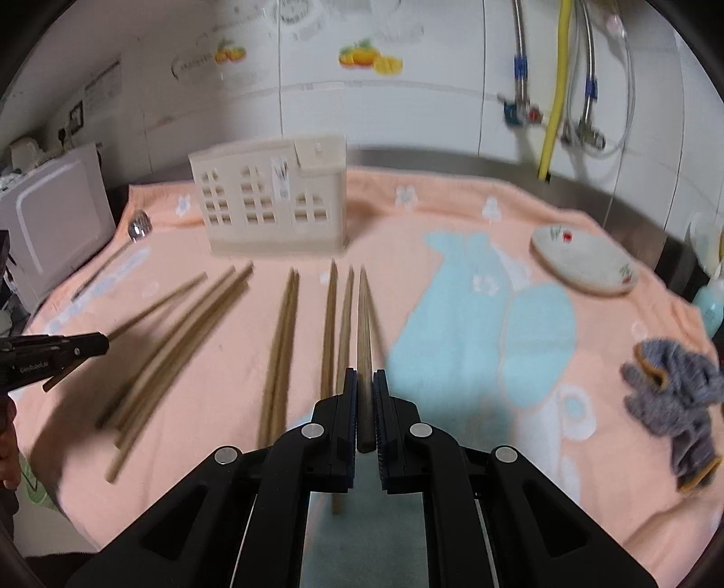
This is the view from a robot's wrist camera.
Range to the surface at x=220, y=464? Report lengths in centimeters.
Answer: Approx. 6.1 cm.
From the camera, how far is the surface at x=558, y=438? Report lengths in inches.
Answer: Approx. 5.7 in.
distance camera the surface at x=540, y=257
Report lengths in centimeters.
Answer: Approx. 34.4 cm.
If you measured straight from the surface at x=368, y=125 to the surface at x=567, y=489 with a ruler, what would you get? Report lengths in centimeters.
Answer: Approx. 50.3 cm.
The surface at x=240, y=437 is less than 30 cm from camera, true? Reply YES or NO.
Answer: YES.
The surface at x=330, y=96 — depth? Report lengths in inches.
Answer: Approx. 13.7 in.
